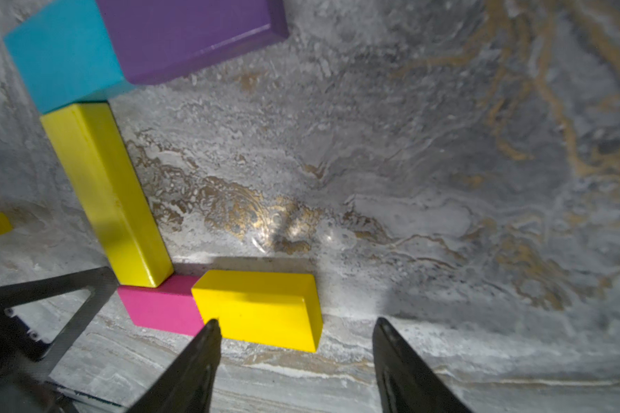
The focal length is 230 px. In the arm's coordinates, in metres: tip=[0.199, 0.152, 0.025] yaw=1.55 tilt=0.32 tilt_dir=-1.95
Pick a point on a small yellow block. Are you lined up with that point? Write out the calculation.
Small yellow block: pixel (264, 306)
Where the gripper would land: (304, 324)
Error right in the picture ≈ -0.018 m
Error up in the picture ≈ 0.004 m
Picture right, in the arm's axes = (cos(yaw), sin(yaw)) = (cos(1.55), sin(1.55)) = (0.021, 1.000)
Picture up, in the arm's axes = (-sin(yaw), cos(yaw)) = (-1.000, 0.021)
Move = error right · picture right + error up · picture up = -0.018 · (0.021, 1.000) + 0.004 · (-1.000, 0.021) = (-0.004, -0.018) m
Goal = tip + move = (0.199, 0.152) + (-0.004, -0.018) = (0.195, 0.134) m
Distance to move = √((-0.004)² + (-0.018)²) = 0.018 m
Lined up (within 0.02 m)? 0.018 < 0.02, so yes
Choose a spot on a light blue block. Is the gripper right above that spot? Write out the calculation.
Light blue block: pixel (59, 46)
Where the gripper would land: (304, 324)
Error right in the picture ≈ -0.103 m
Error up in the picture ≈ 0.101 m
Picture right, in the arm's axes = (cos(yaw), sin(yaw)) = (cos(1.55), sin(1.55)) = (0.021, 1.000)
Picture up, in the arm's axes = (-sin(yaw), cos(yaw)) = (-1.000, 0.021)
Move = error right · picture right + error up · picture up = -0.103 · (0.021, 1.000) + 0.101 · (-1.000, 0.021) = (-0.103, -0.101) m
Goal = tip + move = (0.199, 0.152) + (-0.103, -0.101) = (0.096, 0.051) m
Distance to move = √((-0.103)² + (-0.101)²) = 0.144 m
Lined up (within 0.02 m)? 0.144 ≥ 0.02, so no
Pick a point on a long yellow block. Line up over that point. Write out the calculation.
Long yellow block: pixel (82, 131)
Where the gripper would land: (304, 324)
Error right in the picture ≈ -0.105 m
Error up in the picture ≈ 0.070 m
Picture right, in the arm's axes = (cos(yaw), sin(yaw)) = (cos(1.55), sin(1.55)) = (0.021, 1.000)
Picture up, in the arm's axes = (-sin(yaw), cos(yaw)) = (-1.000, 0.021)
Move = error right · picture right + error up · picture up = -0.105 · (0.021, 1.000) + 0.070 · (-1.000, 0.021) = (-0.072, -0.104) m
Goal = tip + move = (0.199, 0.152) + (-0.072, -0.104) = (0.127, 0.048) m
Distance to move = √((-0.072)² + (-0.104)²) = 0.126 m
Lined up before the move (within 0.02 m)? 0.126 ≥ 0.02, so no
